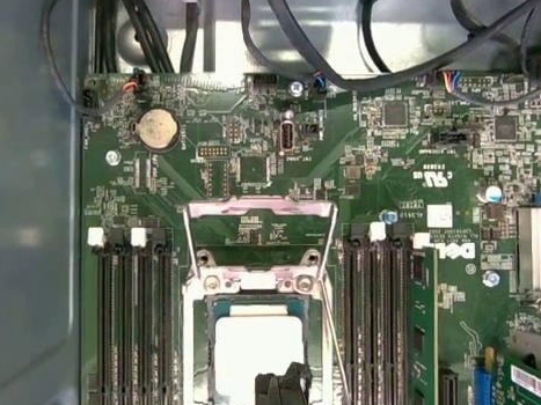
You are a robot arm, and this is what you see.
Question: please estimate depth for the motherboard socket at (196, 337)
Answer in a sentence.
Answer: That's 23.1 centimetres.

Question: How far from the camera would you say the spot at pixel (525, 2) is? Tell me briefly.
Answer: Depth: 22.6 centimetres.

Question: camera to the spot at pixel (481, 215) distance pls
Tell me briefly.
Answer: 24.4 centimetres, roughly.

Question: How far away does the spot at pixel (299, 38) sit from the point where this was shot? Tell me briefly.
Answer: Roughly 18.7 centimetres.

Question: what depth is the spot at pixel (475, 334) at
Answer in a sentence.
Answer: It's 24.2 centimetres away.

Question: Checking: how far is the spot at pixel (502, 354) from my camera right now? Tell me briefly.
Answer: Looks like 22.1 centimetres.

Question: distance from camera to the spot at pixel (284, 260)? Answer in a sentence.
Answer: I'd say 23.7 centimetres.

